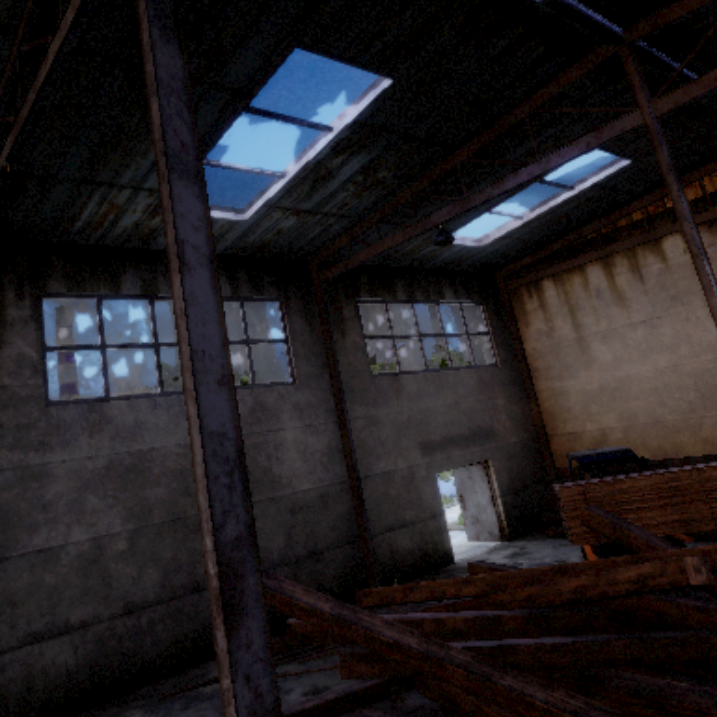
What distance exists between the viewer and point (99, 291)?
10.9 m

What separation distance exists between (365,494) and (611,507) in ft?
17.8

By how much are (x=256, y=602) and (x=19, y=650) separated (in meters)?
8.23

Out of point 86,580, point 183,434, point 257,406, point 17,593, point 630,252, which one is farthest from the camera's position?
point 630,252

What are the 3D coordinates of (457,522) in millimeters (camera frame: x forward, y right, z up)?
(22323, 3274, -5621)

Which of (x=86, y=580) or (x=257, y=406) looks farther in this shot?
(x=257, y=406)

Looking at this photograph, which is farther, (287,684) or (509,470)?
(509,470)

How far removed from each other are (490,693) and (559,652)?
106cm

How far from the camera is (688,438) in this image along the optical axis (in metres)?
17.0

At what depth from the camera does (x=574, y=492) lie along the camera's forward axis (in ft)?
36.1

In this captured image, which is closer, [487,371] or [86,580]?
[86,580]

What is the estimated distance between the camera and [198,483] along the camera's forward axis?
3046mm

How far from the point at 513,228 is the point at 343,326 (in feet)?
18.0

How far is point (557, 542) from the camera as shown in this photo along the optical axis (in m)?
16.7

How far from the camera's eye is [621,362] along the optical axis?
59.2 ft

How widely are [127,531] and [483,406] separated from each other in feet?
36.3

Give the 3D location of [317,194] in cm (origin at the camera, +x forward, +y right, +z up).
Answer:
(1163, -86, 330)

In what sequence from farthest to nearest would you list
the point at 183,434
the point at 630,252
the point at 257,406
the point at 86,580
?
the point at 630,252 > the point at 257,406 > the point at 183,434 > the point at 86,580

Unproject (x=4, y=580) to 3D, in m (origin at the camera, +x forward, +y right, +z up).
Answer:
(9.01, -5.53, -3.43)

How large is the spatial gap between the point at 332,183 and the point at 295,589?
7583mm

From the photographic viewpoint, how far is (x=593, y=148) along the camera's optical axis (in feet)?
31.9

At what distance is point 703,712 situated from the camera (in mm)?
5448

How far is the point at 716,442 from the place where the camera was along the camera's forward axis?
1661 centimetres
